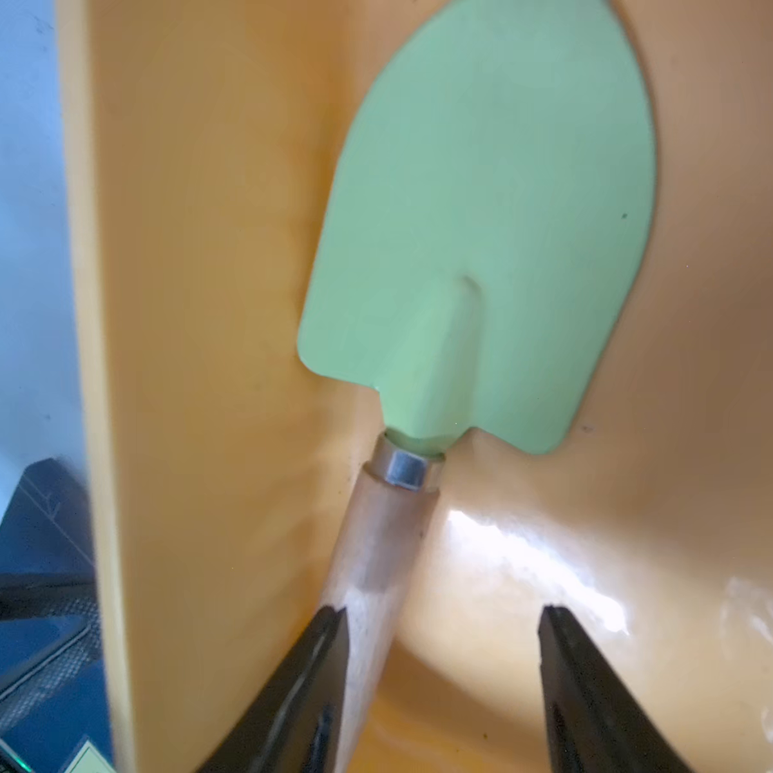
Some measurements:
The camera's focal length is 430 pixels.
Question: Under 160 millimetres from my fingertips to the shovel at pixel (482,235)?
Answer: yes

